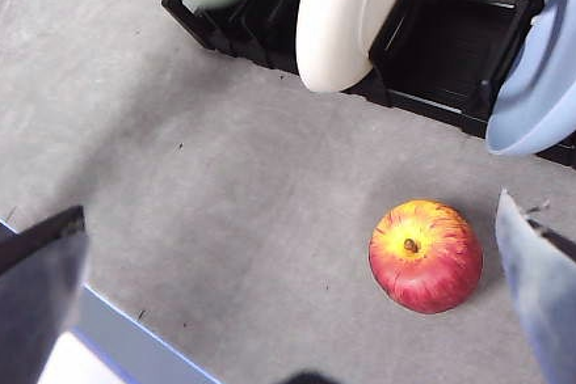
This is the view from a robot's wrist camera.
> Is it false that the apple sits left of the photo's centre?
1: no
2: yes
2
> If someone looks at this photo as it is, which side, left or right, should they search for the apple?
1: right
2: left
1
